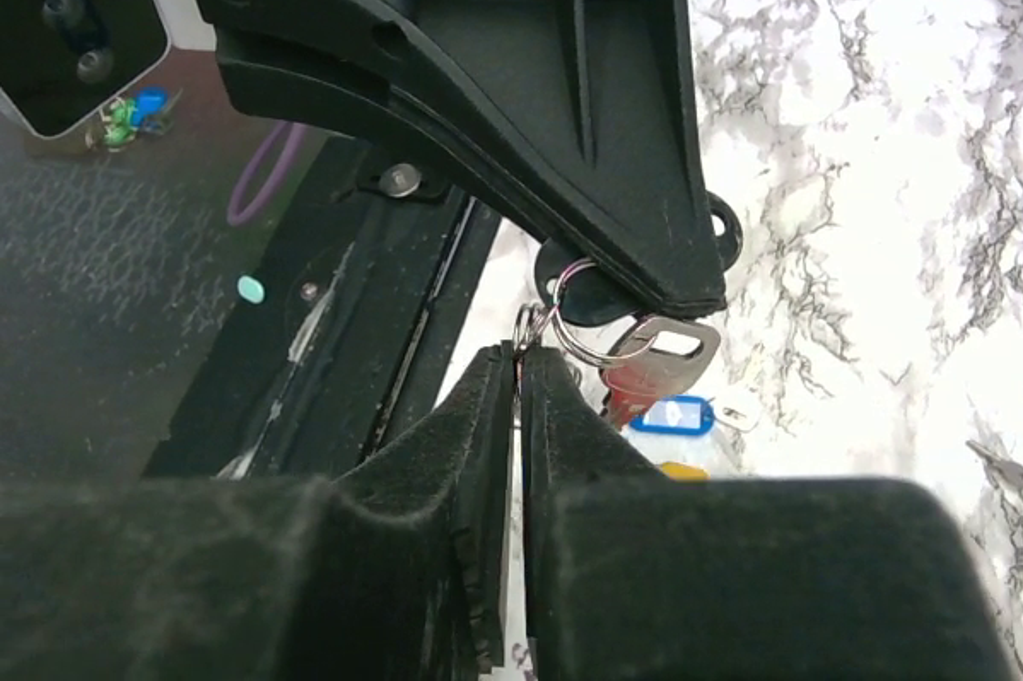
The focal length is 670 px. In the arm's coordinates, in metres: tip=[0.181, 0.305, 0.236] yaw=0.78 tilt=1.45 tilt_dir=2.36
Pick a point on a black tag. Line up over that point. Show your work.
Black tag: pixel (590, 292)
Where the gripper would land: (579, 558)
Gap right in the image ≈ 0.016 m
Gap up in the image ≈ 0.006 m
Image right, in the arm's axes = (cos(yaw), sin(yaw)) = (cos(0.78), sin(0.78)) = (0.711, 0.703)
Image up, in the arm's axes = (-sin(yaw), cos(yaw)) = (-0.703, 0.711)
Move = gap right × image right + gap up × image up = 0.016 × (0.711, 0.703) + 0.006 × (-0.703, 0.711) = (0.007, 0.016) m
Target = tip + move = (0.181, 0.305) + (0.007, 0.016) = (0.188, 0.321) m
Length of the move = √(0.007² + 0.016²) = 0.017 m
Lined up before the move (within 0.02 m)? 0.017 < 0.02, so yes
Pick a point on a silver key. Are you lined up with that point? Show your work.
Silver key: pixel (663, 355)
Where the gripper would land: (579, 558)
Gap right in the image ≈ 0.030 m
Gap up in the image ≈ -0.002 m
Image right, in the arm's axes = (cos(yaw), sin(yaw)) = (cos(0.78), sin(0.78)) = (0.711, 0.703)
Image up, in the arm's axes = (-sin(yaw), cos(yaw)) = (-0.703, 0.711)
Move = gap right × image right + gap up × image up = 0.030 × (0.711, 0.703) + (-0.002) × (-0.703, 0.711) = (0.023, 0.020) m
Target = tip + move = (0.181, 0.305) + (0.023, 0.020) = (0.204, 0.325) m
Length of the move = √(0.023² + 0.020²) = 0.030 m
Lined up (within 0.02 m)? 0.030 ≥ 0.02, so no
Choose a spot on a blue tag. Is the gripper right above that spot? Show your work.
Blue tag: pixel (666, 417)
Where the gripper would land: (579, 558)
Gap right in the image ≈ 0.051 m
Gap up in the image ≈ 0.071 m
Image right, in the arm's axes = (cos(yaw), sin(yaw)) = (cos(0.78), sin(0.78)) = (0.711, 0.703)
Image up, in the arm's axes = (-sin(yaw), cos(yaw)) = (-0.703, 0.711)
Move = gap right × image right + gap up × image up = 0.051 × (0.711, 0.703) + 0.071 × (-0.703, 0.711) = (-0.014, 0.086) m
Target = tip + move = (0.181, 0.305) + (-0.014, 0.086) = (0.167, 0.391) m
Length of the move = √((-0.014)² + 0.086²) = 0.087 m
Lined up (within 0.02 m)? 0.087 ≥ 0.02, so no
